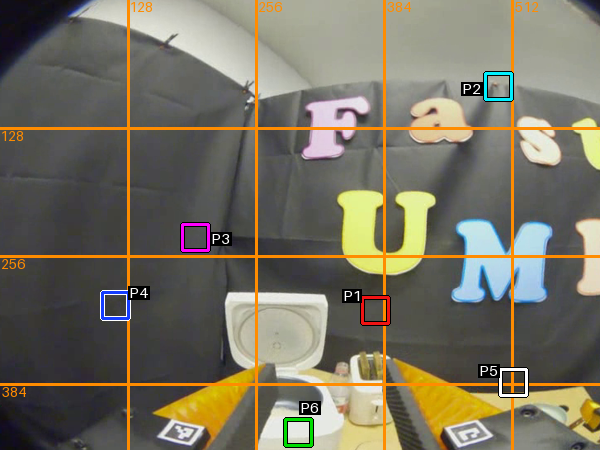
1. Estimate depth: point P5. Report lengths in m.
0.582 metres
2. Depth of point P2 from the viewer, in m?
0.744 metres
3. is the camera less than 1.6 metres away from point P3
Yes
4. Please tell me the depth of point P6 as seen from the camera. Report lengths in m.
0.359 metres
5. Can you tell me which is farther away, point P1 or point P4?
Point P1
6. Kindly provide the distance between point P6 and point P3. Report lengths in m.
0.917 metres
